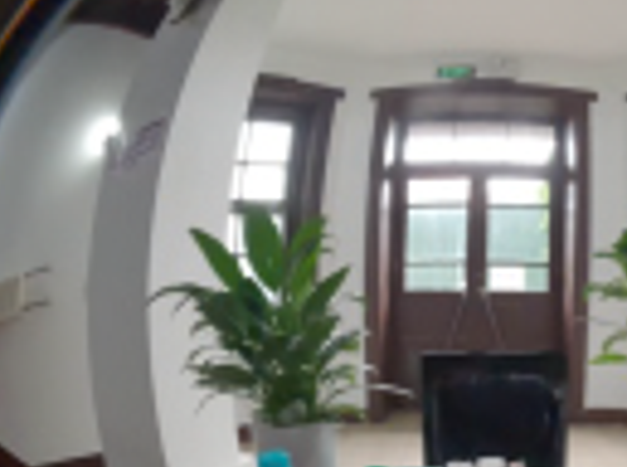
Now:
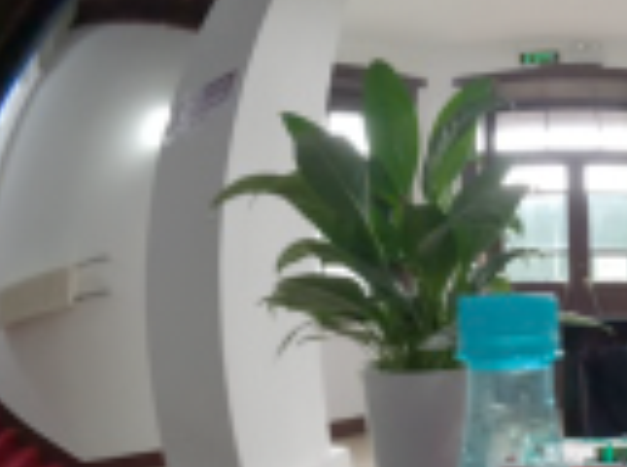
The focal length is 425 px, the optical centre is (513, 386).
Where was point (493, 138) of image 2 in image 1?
[403, 148]
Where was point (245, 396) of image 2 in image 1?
[170, 415]
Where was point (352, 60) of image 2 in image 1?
[275, 71]
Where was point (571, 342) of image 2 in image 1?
[427, 375]
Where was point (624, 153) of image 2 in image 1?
[529, 166]
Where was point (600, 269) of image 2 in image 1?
[496, 279]
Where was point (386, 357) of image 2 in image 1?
[265, 412]
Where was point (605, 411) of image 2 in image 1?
[451, 433]
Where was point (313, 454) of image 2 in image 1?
[226, 463]
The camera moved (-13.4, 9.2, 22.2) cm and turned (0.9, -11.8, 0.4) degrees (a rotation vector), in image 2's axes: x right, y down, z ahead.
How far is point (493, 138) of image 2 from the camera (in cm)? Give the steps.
Match in image 1: (403, 148)
Lens distortion: too large to triangulate
Depth by eye ≈ 336.0 cm
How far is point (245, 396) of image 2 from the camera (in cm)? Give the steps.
Match in image 1: (170, 415)
Lens distortion: too large to triangulate
Depth by eye ≈ 102.0 cm
